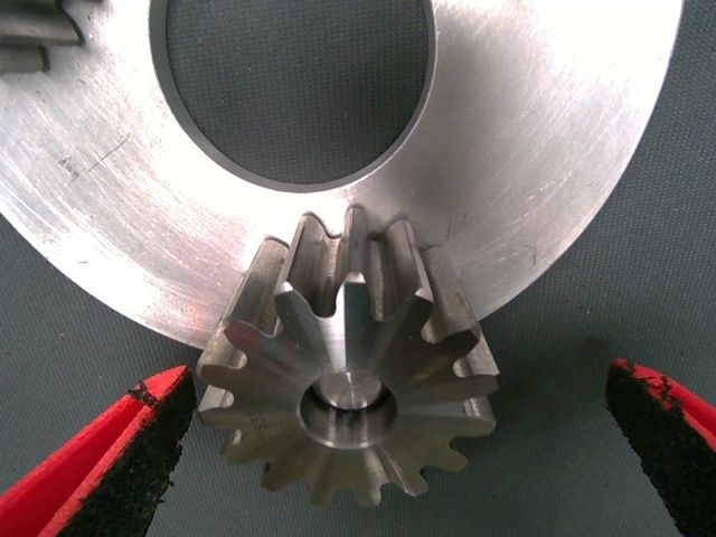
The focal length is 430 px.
* **greater camera distance (the spot at pixel (43, 189), the spot at pixel (580, 307)):** The spot at pixel (580, 307).
* **depth to the larger gear at pixel (352, 375):** 8 cm.
* **the spot at pixel (119, 182) or the spot at pixel (45, 319) in front:** The spot at pixel (119, 182).
* **the spot at pixel (295, 414) observed depth:** 7 cm.
